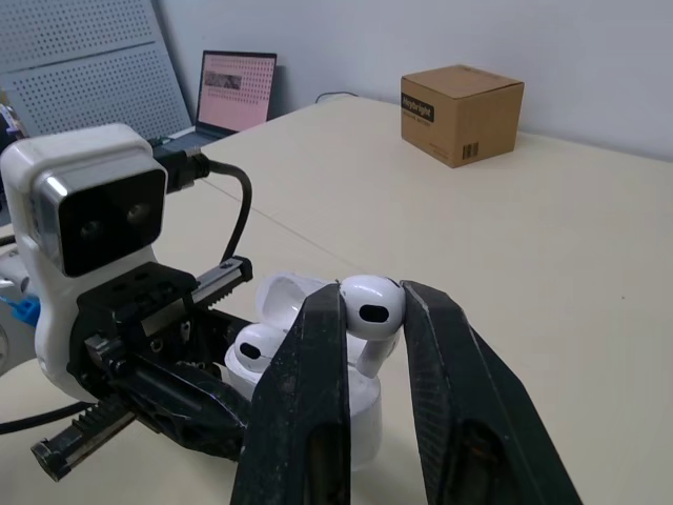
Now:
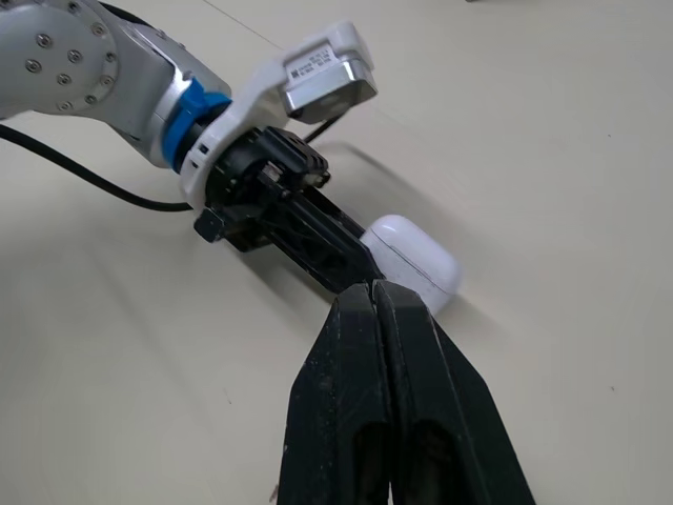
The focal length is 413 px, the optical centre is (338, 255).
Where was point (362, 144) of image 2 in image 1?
hidden
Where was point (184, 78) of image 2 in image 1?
moved
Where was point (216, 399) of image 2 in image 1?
out of view
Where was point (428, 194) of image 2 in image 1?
hidden
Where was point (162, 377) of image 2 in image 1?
out of view
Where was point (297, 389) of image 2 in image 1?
on the gripper
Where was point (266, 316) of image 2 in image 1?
out of view
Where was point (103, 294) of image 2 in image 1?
out of view
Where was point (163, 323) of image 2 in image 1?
out of view
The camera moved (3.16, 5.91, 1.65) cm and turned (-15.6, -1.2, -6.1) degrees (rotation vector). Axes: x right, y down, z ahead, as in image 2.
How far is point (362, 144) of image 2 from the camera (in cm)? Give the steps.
Same point in image 1: hidden, so can't triangulate
Depth ≈ 31.3 cm
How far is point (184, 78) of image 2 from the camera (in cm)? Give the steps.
Same point in image 1: it moved, so can't triangulate
Depth ≈ 21.3 cm
